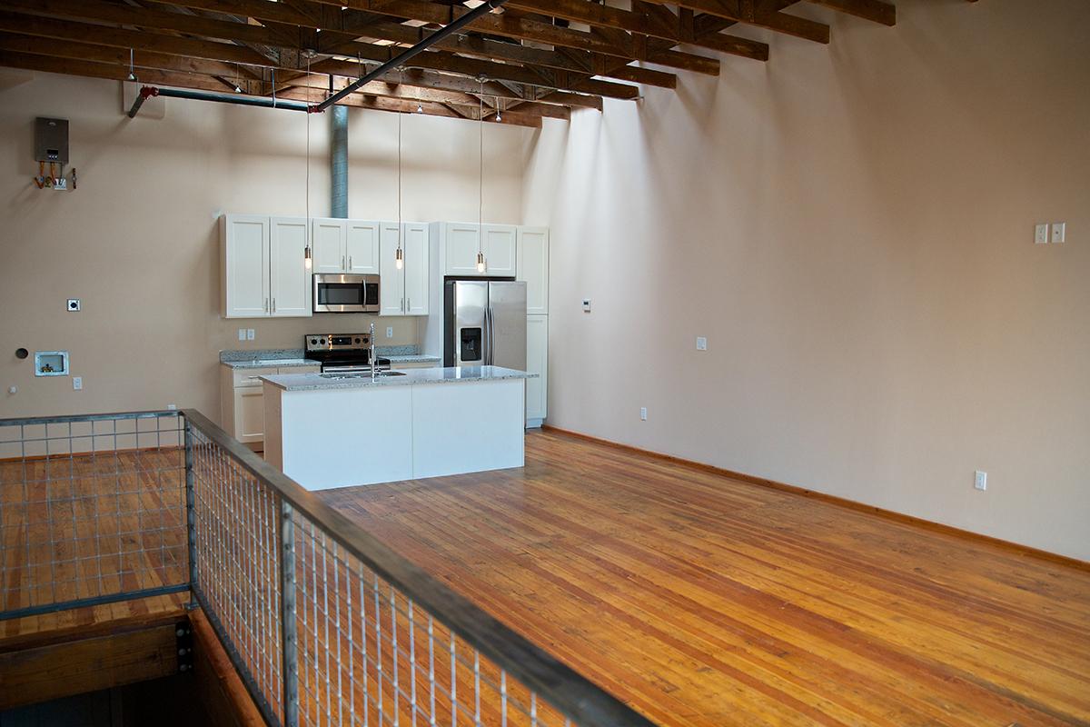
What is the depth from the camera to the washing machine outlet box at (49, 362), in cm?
748.4
